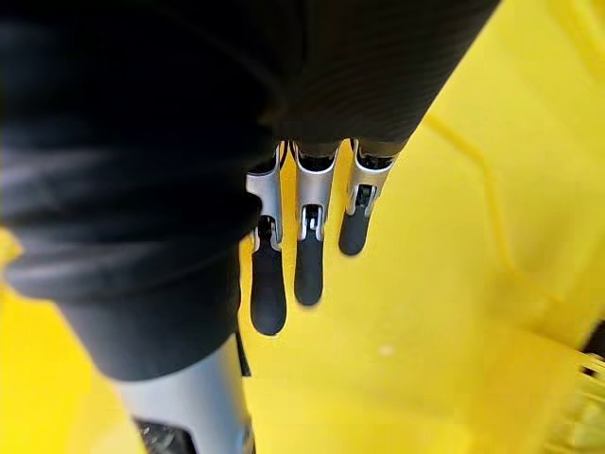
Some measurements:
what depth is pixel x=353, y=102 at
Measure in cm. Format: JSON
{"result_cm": 6.9}

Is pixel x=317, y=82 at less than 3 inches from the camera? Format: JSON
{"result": true}

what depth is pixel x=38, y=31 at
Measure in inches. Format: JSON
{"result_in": 1.4}

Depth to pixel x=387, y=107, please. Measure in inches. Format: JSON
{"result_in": 2.8}

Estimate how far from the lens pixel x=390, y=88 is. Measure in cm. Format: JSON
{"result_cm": 6.4}

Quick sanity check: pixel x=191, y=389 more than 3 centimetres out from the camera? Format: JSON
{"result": true}

